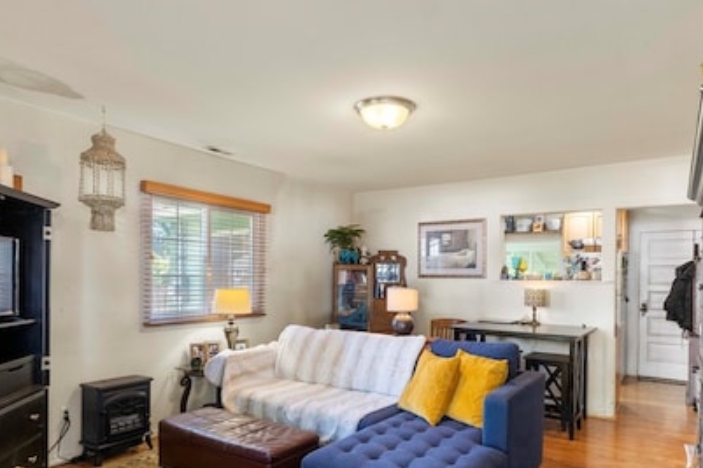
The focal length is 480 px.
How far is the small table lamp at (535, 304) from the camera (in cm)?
483.2
